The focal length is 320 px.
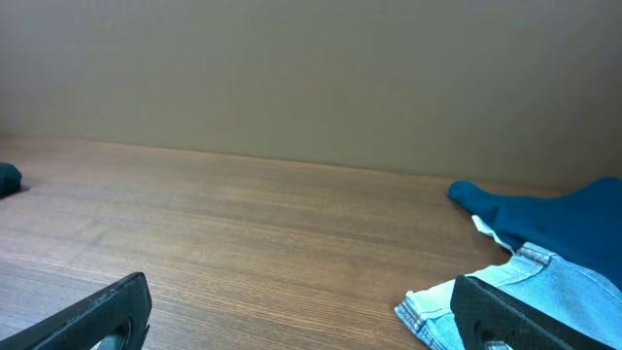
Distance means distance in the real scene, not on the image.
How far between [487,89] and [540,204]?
0.201 meters

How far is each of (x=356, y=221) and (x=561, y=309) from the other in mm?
248

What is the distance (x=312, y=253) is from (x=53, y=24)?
70.7 centimetres

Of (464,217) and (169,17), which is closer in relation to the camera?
(464,217)

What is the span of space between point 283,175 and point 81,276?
13.52 inches

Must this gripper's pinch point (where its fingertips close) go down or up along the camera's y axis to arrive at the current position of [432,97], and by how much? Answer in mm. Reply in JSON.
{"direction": "up", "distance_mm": 168}

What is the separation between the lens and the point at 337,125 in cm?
60.7

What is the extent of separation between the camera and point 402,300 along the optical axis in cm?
31.3

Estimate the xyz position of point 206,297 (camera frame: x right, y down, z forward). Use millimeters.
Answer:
(-107, 130, 331)

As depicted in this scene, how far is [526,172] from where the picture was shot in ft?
1.869

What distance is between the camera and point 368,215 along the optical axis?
0.481m

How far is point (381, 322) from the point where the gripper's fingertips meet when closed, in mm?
249

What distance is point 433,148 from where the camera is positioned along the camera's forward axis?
58.7 cm

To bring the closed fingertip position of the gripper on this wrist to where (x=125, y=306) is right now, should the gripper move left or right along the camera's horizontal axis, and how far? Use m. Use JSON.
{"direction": "left", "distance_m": 0.047}

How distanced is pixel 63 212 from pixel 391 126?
555 millimetres

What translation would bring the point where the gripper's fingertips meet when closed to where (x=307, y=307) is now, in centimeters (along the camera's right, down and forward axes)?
(0.0, 10.2, 22.7)

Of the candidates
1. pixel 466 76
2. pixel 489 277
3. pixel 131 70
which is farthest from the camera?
pixel 131 70

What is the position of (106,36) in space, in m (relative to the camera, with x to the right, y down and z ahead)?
(-0.405, -0.276, 0.626)

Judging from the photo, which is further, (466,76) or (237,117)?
(237,117)

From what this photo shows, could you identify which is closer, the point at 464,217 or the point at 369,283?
the point at 369,283

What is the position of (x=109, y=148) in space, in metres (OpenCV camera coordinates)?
(-0.451, -0.058, 0.711)

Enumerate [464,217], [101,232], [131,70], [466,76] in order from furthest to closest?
[131,70] > [466,76] > [464,217] > [101,232]

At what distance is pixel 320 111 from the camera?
60.2 cm

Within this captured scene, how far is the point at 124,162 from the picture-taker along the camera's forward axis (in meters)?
0.640

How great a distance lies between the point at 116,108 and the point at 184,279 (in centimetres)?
52.4

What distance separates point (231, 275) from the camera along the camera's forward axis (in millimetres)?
360

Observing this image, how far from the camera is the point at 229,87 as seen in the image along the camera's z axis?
24.40 inches
